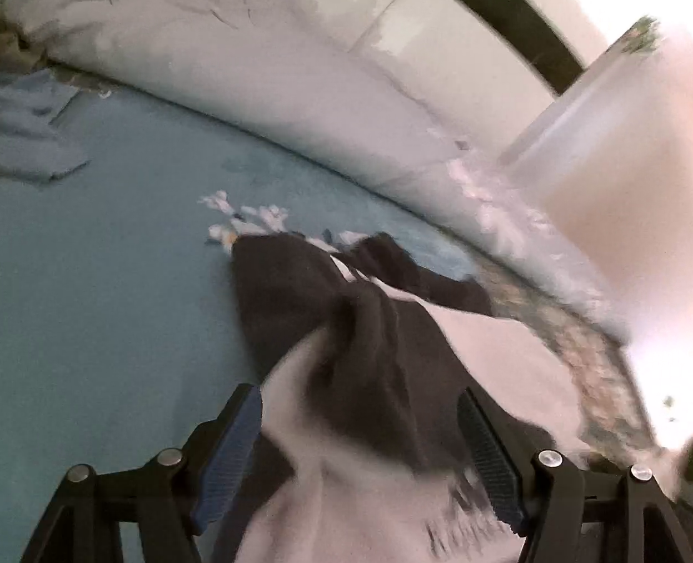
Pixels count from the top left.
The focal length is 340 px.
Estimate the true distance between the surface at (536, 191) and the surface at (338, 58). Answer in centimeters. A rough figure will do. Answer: It comes to 266 cm.
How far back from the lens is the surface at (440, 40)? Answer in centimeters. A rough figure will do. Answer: 129 cm.
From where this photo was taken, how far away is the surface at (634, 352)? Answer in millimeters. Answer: 1568 mm.
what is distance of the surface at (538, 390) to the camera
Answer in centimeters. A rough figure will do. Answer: The depth is 28 cm.
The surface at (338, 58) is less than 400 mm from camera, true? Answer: no
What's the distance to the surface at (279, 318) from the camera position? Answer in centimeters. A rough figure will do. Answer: Estimated at 21 cm.
